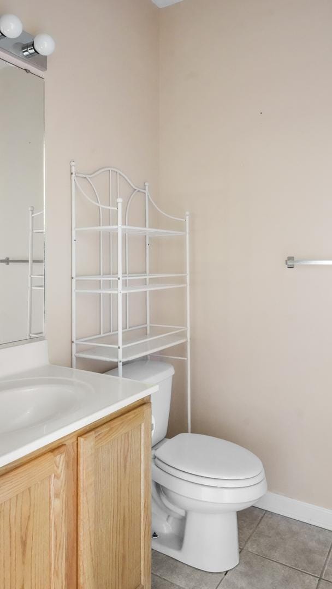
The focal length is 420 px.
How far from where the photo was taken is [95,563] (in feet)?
3.85

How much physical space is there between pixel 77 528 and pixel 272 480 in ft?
4.22

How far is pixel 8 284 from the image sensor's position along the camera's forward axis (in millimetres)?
1492

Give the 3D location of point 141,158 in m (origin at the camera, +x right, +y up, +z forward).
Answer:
(-0.13, 0.72, 2.24)

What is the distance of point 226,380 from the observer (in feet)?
7.28

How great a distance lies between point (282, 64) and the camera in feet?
6.57

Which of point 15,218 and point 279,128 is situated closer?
point 15,218

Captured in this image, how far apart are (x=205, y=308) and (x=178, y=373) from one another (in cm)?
41

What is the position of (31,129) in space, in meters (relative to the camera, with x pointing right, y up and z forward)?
(-0.50, 0.61, 1.57)

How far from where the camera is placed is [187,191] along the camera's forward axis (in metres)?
2.32

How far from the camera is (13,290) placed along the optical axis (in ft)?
4.97

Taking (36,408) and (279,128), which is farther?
(279,128)

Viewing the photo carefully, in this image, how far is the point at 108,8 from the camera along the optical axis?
6.42 ft

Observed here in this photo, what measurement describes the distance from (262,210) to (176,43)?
1070mm

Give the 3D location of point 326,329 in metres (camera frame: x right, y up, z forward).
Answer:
(0.73, -0.16, 1.94)

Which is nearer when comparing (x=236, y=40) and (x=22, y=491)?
(x=22, y=491)

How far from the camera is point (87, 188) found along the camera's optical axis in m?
1.85

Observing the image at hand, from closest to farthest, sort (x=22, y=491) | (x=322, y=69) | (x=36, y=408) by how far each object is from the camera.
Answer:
(x=22, y=491), (x=36, y=408), (x=322, y=69)

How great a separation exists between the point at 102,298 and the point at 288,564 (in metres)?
1.35

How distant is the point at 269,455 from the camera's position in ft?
6.91

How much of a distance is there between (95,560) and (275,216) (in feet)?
5.23

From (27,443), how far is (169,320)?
150cm

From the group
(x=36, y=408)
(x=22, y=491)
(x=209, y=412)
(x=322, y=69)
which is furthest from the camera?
(x=209, y=412)
